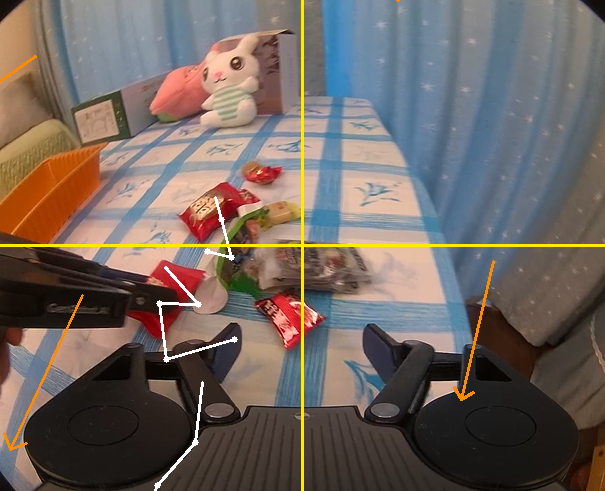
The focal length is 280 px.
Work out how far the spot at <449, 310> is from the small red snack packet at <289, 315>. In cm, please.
12.4 cm

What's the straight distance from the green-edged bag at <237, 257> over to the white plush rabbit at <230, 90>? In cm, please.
38.5 cm

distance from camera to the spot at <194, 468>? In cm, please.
3.8 cm

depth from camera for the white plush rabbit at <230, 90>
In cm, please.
43.6 cm

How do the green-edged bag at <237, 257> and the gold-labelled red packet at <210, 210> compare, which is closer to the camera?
the green-edged bag

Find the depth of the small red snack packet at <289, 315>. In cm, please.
18.8 cm

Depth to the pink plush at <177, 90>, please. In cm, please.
50.6 cm

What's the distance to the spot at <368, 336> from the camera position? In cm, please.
11.9 cm

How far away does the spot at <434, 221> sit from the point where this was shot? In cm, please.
27.5 cm

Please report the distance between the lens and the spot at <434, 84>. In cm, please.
53.7 cm

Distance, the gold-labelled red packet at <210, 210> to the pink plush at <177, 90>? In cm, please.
45.5 cm

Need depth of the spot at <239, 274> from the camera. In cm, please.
21.7 cm

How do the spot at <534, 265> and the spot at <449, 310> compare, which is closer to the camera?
the spot at <449, 310>

